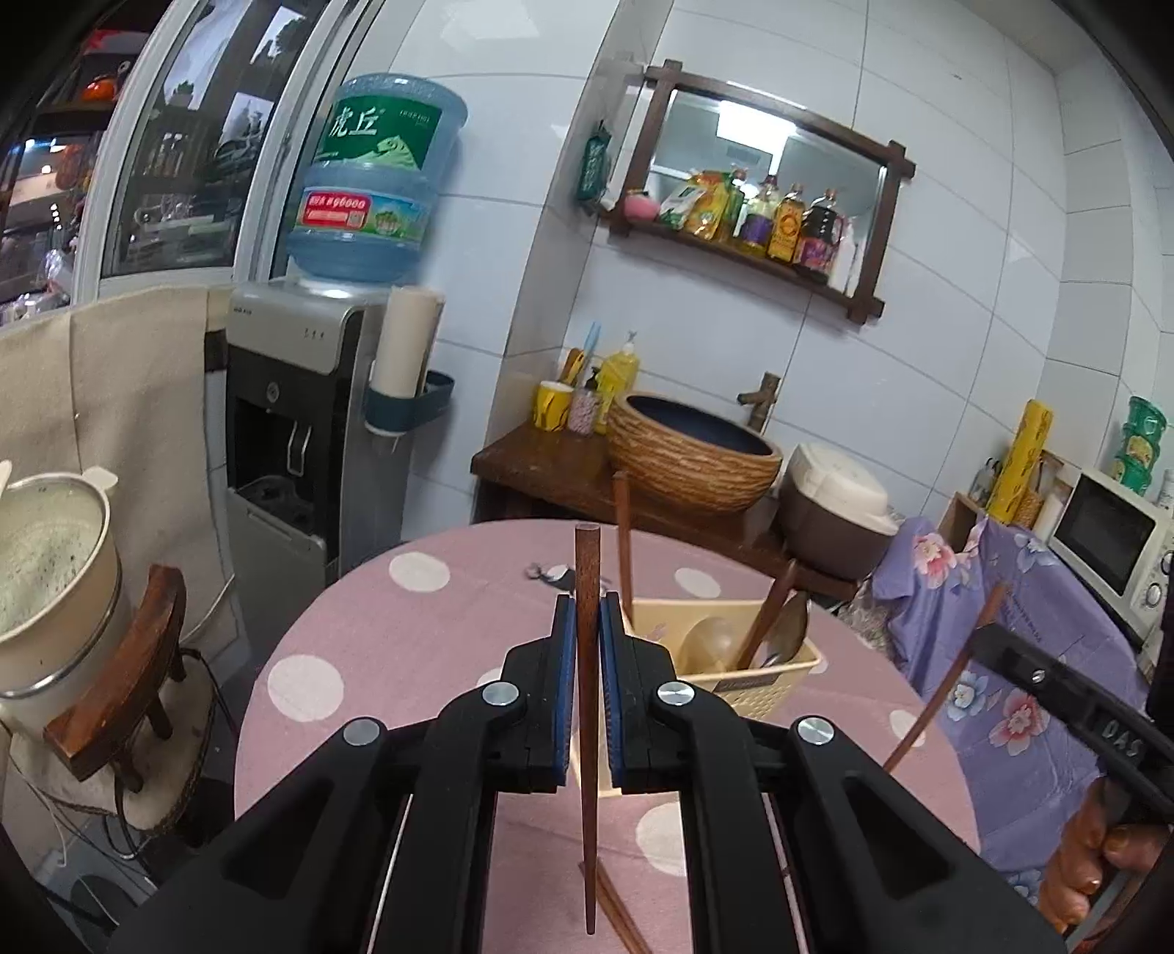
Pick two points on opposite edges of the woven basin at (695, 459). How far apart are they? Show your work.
Physical size ≈ 34.2 cm
Opposite edges: (607, 425), (769, 487)
Size in pixels = √((769 - 607)² + (487 - 425)²) = 173 px
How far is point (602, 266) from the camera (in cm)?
108.0
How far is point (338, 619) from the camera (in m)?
0.373
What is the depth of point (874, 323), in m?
0.969
